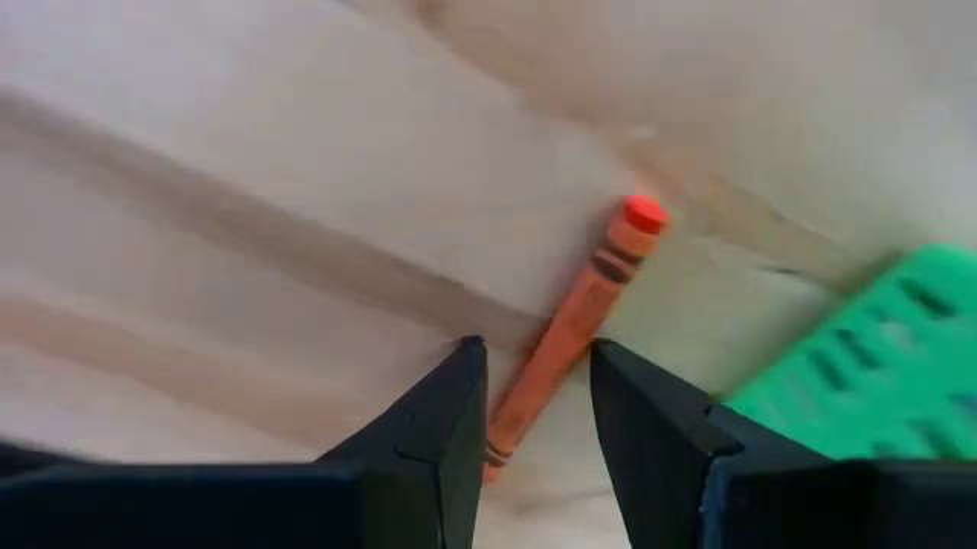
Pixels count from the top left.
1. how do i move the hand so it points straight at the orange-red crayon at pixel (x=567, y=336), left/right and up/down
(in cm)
0.4 centimetres right; 0.6 centimetres up
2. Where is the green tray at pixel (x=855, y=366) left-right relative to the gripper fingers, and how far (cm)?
5.9 centimetres right
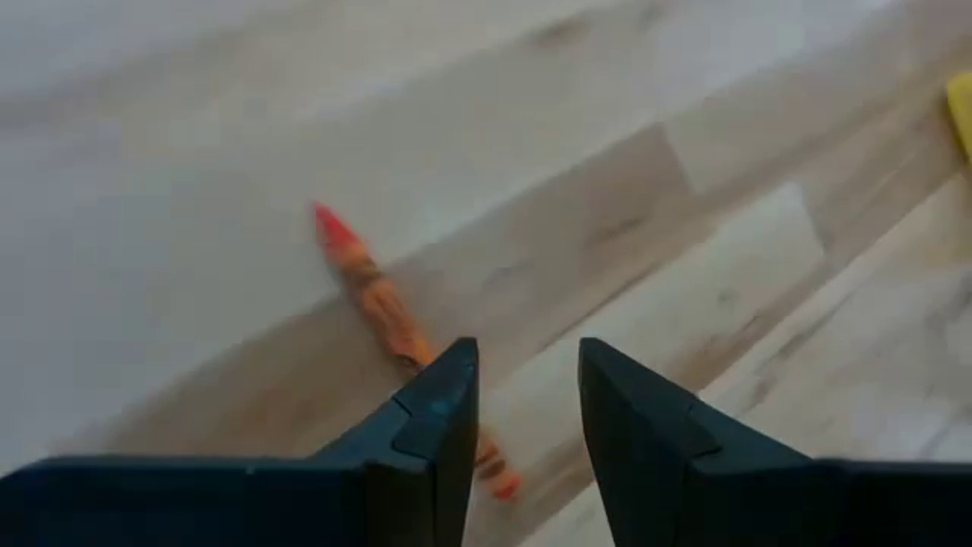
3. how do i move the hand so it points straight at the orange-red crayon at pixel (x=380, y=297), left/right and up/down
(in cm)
3.9 centimetres left; 0.6 centimetres up
